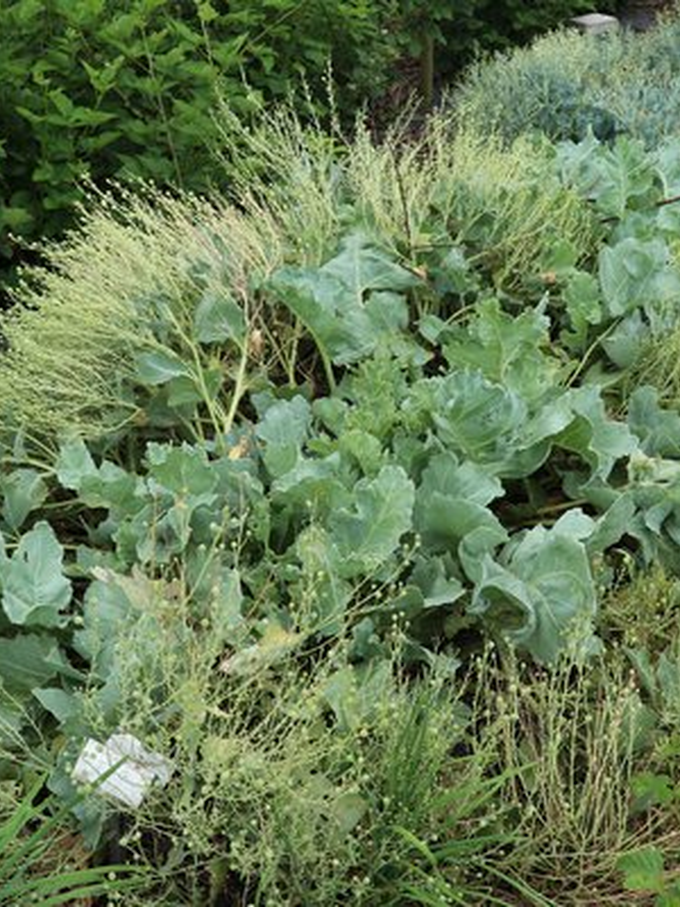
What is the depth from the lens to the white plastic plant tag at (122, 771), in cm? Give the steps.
Opposite edges: (85, 741), (165, 783)
Physical size parallel to the image plane ~ 13.8 cm
Size in pixels = sqrt((165 - 85)**2 + (783 - 741)**2) = 90 px
Focal length ~ 1190 px
Depth = focal length * physical size / size in pixels = 1190 * 13.8 / 90 = 182.5 cm
